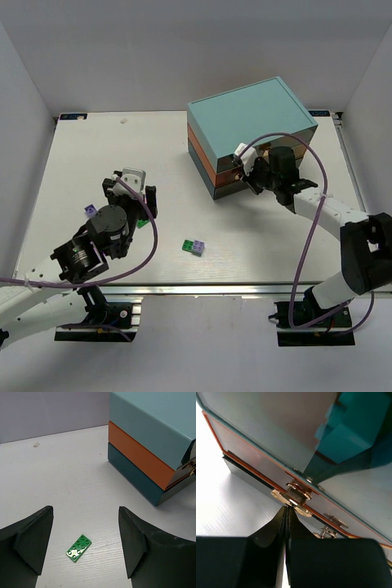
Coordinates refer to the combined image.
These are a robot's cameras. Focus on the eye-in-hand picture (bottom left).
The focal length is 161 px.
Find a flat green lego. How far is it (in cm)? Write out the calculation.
Location: (78, 547)
Edge pixels: (70, 558), (87, 537)
Span in pixels = sqrt((87 - 70)**2 + (558 - 537)**2) = 27 px
Physical span ~ 6.5 cm
Distance from the camera = focal length * physical span / span in pixels = 161 * 6.5 / 27 = 38.8 cm
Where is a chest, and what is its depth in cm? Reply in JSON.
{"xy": [147, 445], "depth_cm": 35.6}
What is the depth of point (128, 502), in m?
0.47
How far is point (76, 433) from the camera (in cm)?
67.2
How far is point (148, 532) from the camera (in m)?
0.09
